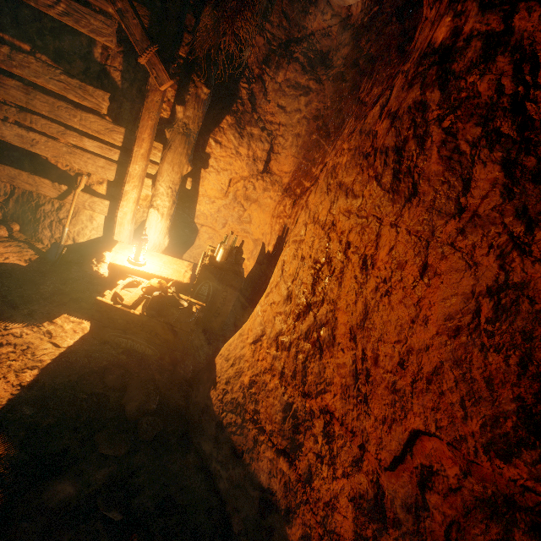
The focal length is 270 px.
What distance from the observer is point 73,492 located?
1.98 m

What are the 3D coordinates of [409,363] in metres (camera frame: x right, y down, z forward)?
(0.63, 0.42, 1.22)

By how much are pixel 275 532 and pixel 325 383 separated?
1119 mm

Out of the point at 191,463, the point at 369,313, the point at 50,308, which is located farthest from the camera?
the point at 50,308

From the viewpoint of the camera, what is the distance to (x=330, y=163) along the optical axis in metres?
2.32

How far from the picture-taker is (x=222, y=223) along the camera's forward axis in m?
4.96

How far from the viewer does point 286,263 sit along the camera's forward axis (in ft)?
8.09

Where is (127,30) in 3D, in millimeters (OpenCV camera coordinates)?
(-1470, -2467, 2775)

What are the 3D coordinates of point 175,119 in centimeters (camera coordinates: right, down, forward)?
(-118, -187, 336)

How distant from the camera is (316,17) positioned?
367 cm

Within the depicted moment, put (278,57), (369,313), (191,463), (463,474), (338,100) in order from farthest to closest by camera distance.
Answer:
(278,57), (338,100), (191,463), (369,313), (463,474)

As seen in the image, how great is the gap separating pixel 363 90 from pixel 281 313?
2464 mm

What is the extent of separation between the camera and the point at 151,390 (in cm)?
261

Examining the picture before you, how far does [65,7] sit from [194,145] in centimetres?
178

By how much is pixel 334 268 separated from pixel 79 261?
12.5 ft

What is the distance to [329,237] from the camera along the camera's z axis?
2025mm

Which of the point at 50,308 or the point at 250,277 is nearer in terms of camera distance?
the point at 50,308

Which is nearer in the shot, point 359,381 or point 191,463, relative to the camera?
point 359,381

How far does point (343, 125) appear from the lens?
3057 mm

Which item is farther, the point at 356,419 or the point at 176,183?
the point at 176,183

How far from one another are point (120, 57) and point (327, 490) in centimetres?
490

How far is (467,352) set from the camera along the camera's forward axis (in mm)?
977

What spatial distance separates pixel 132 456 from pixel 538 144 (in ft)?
10.5
